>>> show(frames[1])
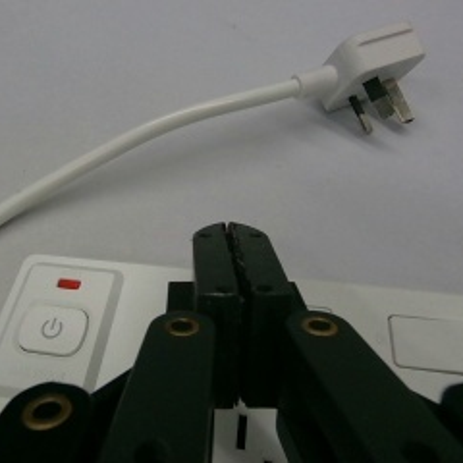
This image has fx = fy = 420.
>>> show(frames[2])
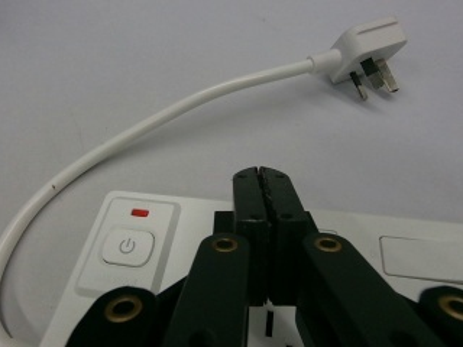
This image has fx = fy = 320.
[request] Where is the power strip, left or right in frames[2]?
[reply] left
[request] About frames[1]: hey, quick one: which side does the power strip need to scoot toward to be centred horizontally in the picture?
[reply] right
